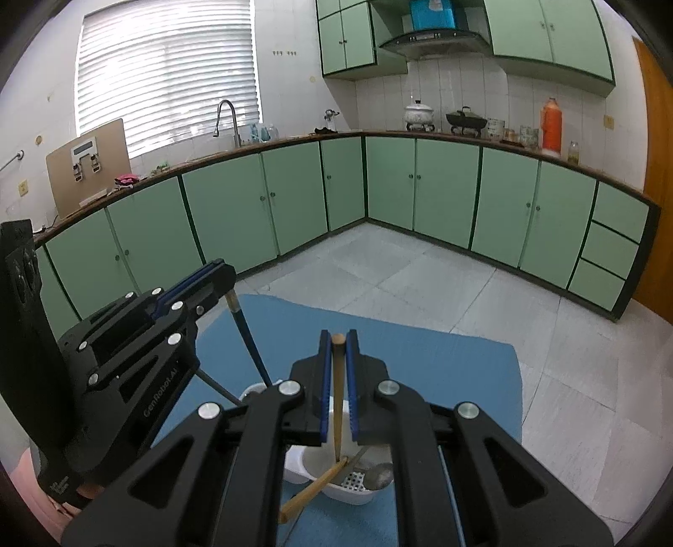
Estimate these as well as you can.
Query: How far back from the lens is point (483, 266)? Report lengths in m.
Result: ~1.48 m
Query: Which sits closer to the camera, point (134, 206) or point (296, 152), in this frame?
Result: point (134, 206)
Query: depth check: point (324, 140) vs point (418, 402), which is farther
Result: point (324, 140)
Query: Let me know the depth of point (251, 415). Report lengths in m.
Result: ~0.06 m
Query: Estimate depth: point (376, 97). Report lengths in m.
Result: ~2.02 m
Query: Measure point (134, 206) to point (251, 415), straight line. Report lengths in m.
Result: ~1.37 m
